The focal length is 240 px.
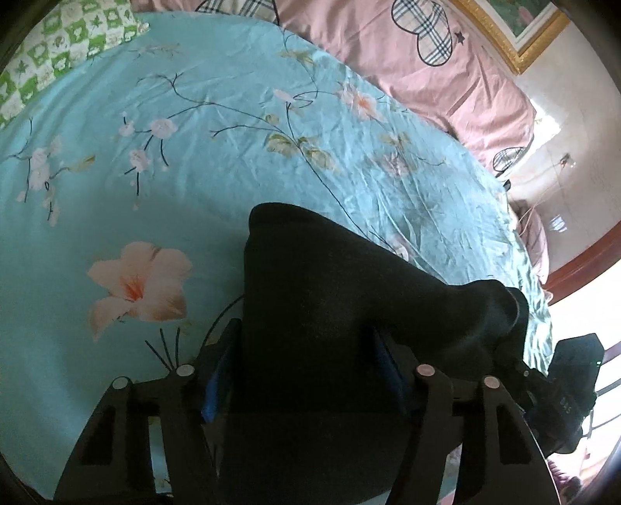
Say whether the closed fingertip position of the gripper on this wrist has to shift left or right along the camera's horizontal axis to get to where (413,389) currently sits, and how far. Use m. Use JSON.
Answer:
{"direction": "right", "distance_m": 0.037}

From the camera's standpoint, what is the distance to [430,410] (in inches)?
2.05

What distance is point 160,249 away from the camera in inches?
4.96

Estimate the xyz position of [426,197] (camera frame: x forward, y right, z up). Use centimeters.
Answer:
(28.7, 16.4, 8.7)

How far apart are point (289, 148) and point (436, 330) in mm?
196

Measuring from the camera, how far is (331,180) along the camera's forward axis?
22.0cm

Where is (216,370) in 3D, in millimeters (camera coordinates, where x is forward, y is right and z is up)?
(74, -31, -38)

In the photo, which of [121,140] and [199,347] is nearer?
[199,347]

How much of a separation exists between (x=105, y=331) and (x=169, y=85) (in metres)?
0.250

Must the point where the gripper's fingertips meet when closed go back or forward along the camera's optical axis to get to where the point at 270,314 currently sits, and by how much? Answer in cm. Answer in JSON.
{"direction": "back", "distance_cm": 2.8}

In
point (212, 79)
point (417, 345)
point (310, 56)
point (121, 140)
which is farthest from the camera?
point (310, 56)

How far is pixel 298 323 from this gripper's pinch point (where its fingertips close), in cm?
3.2

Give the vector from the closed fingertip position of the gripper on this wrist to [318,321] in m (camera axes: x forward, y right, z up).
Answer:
(-0.029, 0.006, 0.009)

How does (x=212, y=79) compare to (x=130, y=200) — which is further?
(x=212, y=79)

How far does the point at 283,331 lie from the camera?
9.9 centimetres

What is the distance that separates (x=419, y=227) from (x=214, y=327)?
0.238 metres

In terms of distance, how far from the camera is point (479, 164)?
22.19 inches

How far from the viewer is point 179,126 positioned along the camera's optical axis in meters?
0.167

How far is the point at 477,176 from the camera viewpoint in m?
0.467

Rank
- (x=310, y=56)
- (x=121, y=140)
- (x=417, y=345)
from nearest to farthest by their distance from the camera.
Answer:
1. (x=417, y=345)
2. (x=121, y=140)
3. (x=310, y=56)

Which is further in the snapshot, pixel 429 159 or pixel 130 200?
pixel 429 159

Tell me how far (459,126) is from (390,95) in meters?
0.232

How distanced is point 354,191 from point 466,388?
7.91 inches

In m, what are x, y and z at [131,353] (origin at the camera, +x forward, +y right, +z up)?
(0.094, -0.090, -0.047)

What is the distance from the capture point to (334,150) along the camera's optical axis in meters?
0.241

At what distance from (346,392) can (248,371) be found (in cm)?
4.3

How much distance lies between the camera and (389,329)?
0.113 metres
